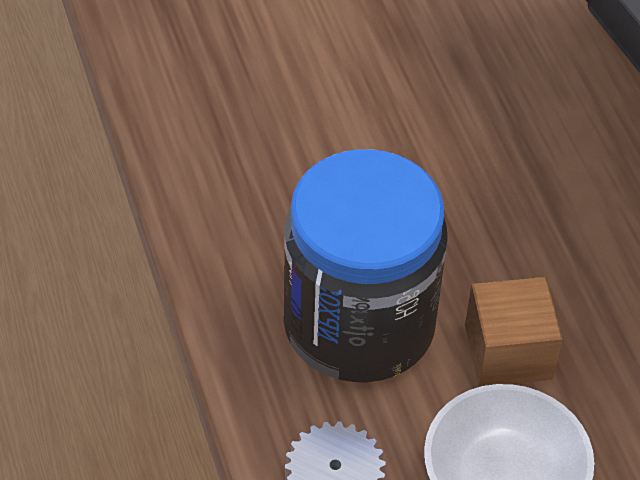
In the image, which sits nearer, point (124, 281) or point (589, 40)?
point (589, 40)

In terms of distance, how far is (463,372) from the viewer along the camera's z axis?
2.719ft

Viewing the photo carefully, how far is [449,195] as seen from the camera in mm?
895

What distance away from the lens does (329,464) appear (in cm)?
78.2

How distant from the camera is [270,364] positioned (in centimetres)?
82.9

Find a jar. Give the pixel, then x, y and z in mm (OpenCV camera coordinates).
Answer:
(363,265), at (19, 11, 749)

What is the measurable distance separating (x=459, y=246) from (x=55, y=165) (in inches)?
35.03

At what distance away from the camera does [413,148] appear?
914 mm

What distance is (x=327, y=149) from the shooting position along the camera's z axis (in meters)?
0.912

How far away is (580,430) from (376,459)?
9.5cm

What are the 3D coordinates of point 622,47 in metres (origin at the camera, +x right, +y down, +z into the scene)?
(0.169, -0.107, 0.955)

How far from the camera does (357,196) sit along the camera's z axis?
771mm

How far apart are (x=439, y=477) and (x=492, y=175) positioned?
0.635 feet

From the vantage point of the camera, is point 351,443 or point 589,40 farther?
point 589,40

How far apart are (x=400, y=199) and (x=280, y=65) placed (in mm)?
202

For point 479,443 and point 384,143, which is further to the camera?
point 384,143

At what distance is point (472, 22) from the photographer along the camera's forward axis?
3.186 ft

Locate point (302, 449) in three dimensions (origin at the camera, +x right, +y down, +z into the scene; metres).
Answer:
(-0.008, 0.096, 0.784)
